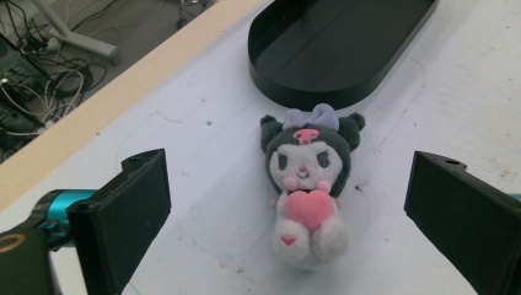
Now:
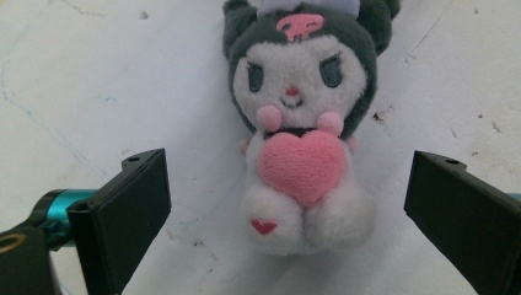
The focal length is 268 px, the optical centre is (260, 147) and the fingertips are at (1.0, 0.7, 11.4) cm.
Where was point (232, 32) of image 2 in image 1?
[267, 136]
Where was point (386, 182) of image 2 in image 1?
[366, 230]
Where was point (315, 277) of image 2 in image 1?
[323, 292]
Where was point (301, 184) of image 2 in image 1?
[308, 216]
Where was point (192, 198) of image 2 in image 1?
[237, 240]
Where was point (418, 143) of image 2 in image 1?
[385, 204]
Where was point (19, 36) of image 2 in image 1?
[129, 134]
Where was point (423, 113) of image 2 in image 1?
[387, 186]
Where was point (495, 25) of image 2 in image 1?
[427, 133]
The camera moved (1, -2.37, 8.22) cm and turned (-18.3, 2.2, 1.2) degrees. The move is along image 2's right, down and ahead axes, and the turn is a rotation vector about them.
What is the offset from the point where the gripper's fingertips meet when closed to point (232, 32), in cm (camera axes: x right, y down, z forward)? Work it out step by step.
Match in image 1: (267, 136)
Lens distortion: small
Without the rotation = (267, 136) rotated by (18.3, -2.2, -1.2) degrees = (256, 46)
Shift in x = 256 - 232 = 24 px
Pixels from centre = 256 - 260 = -4 px
Depth = (focal length * move right - pixels from centre * move ahead) / shift = (268 * 1 - (-4) * 8.22) / 24 = (268 - (-32.88)) / 24 = 300.88 / 24 = 12.5 cm
Right of the camera = (x - centre x) * depth / focal length = (232 - 260) * 12.5 / 268 = -1.3 cm
Down from the camera = (y - centre y) * depth / focal length = (32 - 147) * 12.5 / 268 = -5.4 cm
Offset = (right, down, depth) - fingertips = (-1.3, -5.4, 12.5) - (1.0, 0.7, 11.4) = (-2.3, -6.1, 1.1) cm
Would the fingertips close on that exact spot? no
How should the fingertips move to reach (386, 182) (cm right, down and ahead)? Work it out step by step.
Match in image 1: (366, 230)
Lens distortion: small
Without the rotation = (366, 230) rotated by (18.3, -2.2, -1.2) degrees = (351, 139)
Shift in y = 139 - 182 = -43 px
Pixels from centre = 139 - 147 = -8 px
Depth = (focal length * move down - pixels from centre * move ahead) / shift = (268 * (-2.37) - (-8) * 8.22) / (-43) = (-635.16 - (-65.76)) / (-43) = -569.4 / (-43) = 13.2 cm
Right of the camera = (x - centre x) * depth / focal length = (386 - 260) * 13.2 / 268 = 6.2 cm
Down from the camera = (y - centre y) * depth / focal length = (182 - 147) * 13.2 / 268 = 1.7 cm
Offset = (right, down, depth) - fingertips = (6.2, 1.7, 13.2) - (1.0, 0.7, 11.4) = (5.2, 1.0, 1.8) cm
Would the fingertips close on that exact spot? no
